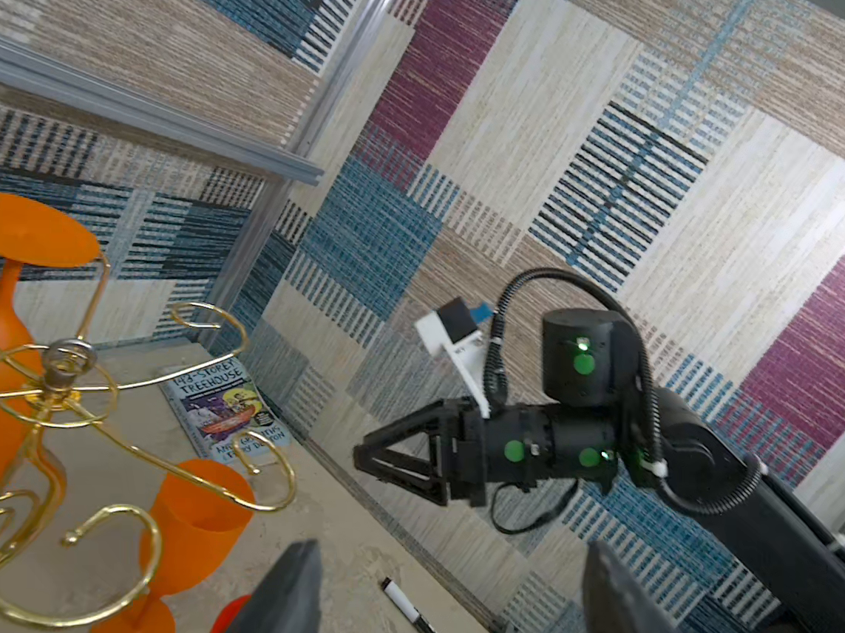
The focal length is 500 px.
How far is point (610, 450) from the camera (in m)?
0.395
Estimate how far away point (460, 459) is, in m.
0.384
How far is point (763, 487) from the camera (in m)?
0.386
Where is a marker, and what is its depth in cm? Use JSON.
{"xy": [389, 586], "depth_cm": 69.6}
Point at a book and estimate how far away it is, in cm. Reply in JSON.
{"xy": [217, 404], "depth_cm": 77.1}
